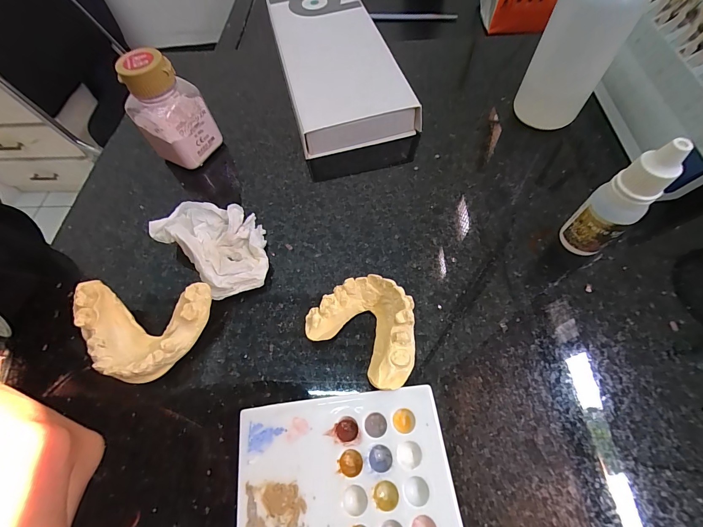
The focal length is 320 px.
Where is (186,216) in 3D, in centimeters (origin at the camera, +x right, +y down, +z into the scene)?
(-11.4, -3.3, 22.2)

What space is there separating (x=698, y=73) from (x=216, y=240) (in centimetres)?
32.2

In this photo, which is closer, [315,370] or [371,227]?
[315,370]

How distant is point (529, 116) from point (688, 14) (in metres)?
0.105

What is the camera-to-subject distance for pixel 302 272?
20.4 centimetres

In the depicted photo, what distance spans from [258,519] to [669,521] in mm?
174

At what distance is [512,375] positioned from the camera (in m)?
0.168

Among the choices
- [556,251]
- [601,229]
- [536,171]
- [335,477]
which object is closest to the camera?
[335,477]

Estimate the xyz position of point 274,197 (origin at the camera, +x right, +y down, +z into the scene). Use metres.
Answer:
(-0.057, -0.049, 0.238)

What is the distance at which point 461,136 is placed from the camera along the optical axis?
0.252 m

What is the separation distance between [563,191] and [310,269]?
0.182 meters

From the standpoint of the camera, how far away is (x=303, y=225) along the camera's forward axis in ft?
0.729

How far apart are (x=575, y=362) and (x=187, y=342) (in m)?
0.206

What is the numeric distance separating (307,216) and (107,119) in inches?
56.31

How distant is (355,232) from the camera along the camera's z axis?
0.712ft

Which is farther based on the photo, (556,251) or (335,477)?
(556,251)

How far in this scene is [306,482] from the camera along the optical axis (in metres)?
0.141

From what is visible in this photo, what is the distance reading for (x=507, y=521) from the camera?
0.140 m

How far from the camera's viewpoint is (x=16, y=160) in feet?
3.729

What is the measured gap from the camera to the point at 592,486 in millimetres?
144

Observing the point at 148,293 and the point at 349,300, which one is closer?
the point at 349,300

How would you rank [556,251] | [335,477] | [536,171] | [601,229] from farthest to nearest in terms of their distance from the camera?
[536,171] > [556,251] > [601,229] > [335,477]

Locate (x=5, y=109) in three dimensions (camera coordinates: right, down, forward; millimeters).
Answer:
(-1078, -481, 1002)
